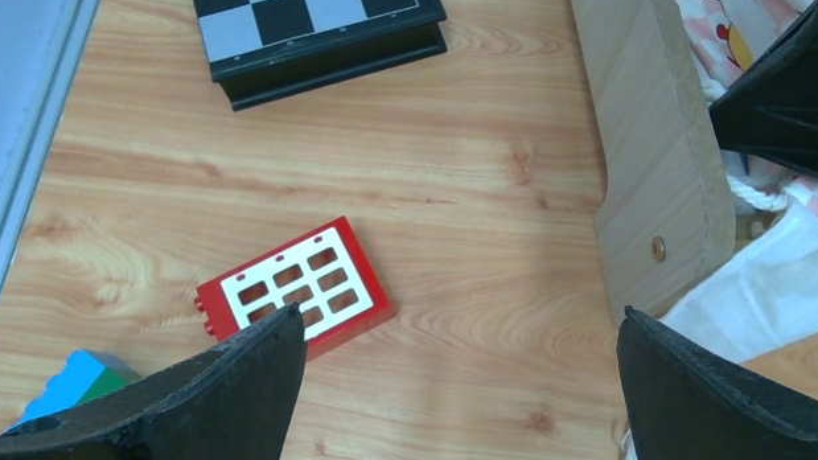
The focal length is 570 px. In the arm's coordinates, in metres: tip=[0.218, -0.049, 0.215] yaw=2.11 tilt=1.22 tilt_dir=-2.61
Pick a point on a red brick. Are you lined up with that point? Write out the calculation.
Red brick: at (292, 286)
Going straight down, the gripper lands at: (457, 393)
Error right in the image ≈ -0.097 m
Error up in the image ≈ 0.057 m
Image right, in the arm's axes = (cos(yaw), sin(yaw)) = (cos(2.11), sin(2.11)) = (-0.513, 0.858)
Image up, in the arm's axes = (-sin(yaw), cos(yaw)) = (-0.858, -0.513)
Move = error right · image right + error up · image up = -0.097 · (-0.513, 0.858) + 0.057 · (-0.858, -0.513) = (0.001, -0.112) m
New position = tip + move = (0.218, -0.049) + (0.001, -0.112) = (0.219, -0.161) m
Distance to move = √(0.001² + (-0.112)²) = 0.112 m
Lined up (within 0.02 m)? 0.112 ≥ 0.02, so no
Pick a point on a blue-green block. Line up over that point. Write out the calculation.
Blue-green block: at (74, 381)
Going straight down, the gripper lands at: (457, 393)
Error right in the image ≈ -0.212 m
Error up in the image ≈ 0.001 m
Image right, in the arm's axes = (cos(yaw), sin(yaw)) = (cos(2.11), sin(2.11)) = (-0.513, 0.858)
Image up, in the arm's axes = (-sin(yaw), cos(yaw)) = (-0.858, -0.513)
Move = error right · image right + error up · image up = -0.212 · (-0.513, 0.858) + 0.001 · (-0.858, -0.513) = (0.108, -0.182) m
New position = tip + move = (0.218, -0.049) + (0.108, -0.182) = (0.326, -0.231) m
Distance to move = √(0.108² + (-0.182)²) = 0.212 m
Already lined up (within 0.02 m)? 0.212 ≥ 0.02, so no
